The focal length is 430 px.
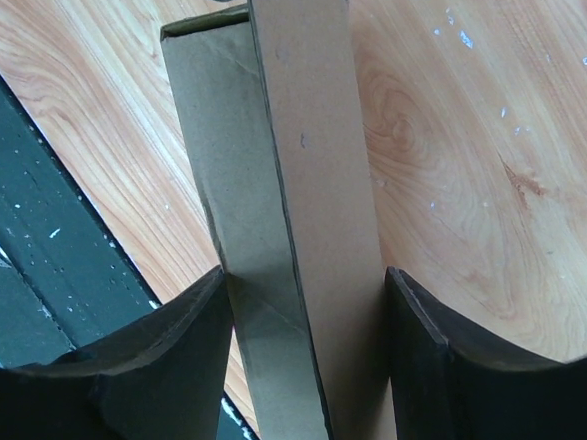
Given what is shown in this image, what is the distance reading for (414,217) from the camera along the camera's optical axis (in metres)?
0.217

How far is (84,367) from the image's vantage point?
6.3 cm

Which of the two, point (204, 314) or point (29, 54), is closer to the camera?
point (204, 314)

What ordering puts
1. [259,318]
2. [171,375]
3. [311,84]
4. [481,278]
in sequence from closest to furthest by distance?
1. [171,375]
2. [311,84]
3. [259,318]
4. [481,278]

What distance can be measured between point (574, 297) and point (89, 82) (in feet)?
0.904

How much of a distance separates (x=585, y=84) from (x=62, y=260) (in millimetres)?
290

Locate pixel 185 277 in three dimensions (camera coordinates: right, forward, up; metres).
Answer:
(-0.062, 0.247, -0.033)

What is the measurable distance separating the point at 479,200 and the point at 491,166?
17 mm

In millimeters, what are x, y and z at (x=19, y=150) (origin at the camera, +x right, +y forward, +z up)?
(-154, 245, 39)

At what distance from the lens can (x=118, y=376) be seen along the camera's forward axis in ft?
0.198

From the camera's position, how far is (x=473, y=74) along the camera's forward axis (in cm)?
19.6

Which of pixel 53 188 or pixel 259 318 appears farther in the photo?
pixel 53 188

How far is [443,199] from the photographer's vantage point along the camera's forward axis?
8.34 inches

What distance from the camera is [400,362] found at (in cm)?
11.2

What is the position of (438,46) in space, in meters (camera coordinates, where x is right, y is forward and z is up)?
(0.067, 0.196, 0.080)

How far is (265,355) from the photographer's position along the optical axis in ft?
0.427

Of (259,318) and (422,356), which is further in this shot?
(259,318)

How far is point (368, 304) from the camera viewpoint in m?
0.126

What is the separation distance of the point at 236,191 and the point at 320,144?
0.089 feet

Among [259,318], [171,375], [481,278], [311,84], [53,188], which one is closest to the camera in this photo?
[171,375]

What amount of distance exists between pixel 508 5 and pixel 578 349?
0.175 meters

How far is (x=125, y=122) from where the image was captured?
23.2 centimetres

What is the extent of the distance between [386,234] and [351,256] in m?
0.107
